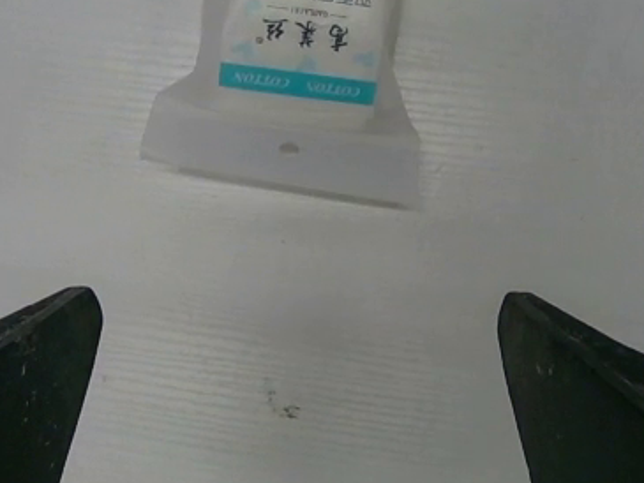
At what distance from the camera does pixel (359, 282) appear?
The camera sees pixel (359, 282) at a depth of 30.7 cm.

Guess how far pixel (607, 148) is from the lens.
From the look of it, pixel (607, 148) is 30.3 cm from the camera.

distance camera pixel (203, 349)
Pixel (203, 349) has a depth from the camera of 30.9 cm.

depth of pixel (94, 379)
The depth of pixel (94, 379) is 31.0 cm.

